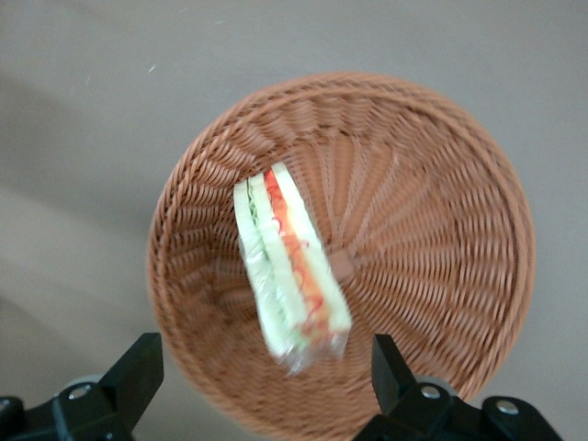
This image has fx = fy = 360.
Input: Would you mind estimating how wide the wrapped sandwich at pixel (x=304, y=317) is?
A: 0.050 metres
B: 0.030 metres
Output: A: 0.050 metres
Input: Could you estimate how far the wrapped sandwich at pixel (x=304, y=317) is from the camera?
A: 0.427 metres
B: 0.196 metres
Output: B: 0.196 metres
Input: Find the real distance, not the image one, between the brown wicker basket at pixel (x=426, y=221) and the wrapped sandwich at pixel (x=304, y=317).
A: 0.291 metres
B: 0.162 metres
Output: B: 0.162 metres
